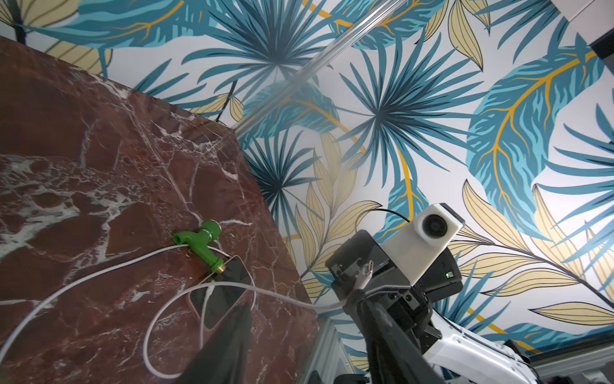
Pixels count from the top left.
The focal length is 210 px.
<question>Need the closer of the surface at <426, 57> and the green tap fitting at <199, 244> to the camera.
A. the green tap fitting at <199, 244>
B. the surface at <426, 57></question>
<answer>A. the green tap fitting at <199, 244></answer>
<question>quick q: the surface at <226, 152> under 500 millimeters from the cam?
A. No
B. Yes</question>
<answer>A. No</answer>
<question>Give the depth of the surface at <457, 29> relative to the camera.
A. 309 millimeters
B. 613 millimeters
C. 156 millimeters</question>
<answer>B. 613 millimeters</answer>
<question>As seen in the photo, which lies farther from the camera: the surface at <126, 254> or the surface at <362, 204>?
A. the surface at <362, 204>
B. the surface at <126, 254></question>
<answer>A. the surface at <362, 204></answer>
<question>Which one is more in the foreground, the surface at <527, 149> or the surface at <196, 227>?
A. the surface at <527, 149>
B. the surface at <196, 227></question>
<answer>B. the surface at <196, 227></answer>
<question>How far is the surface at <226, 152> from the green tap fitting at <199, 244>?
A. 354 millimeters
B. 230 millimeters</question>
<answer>A. 354 millimeters</answer>
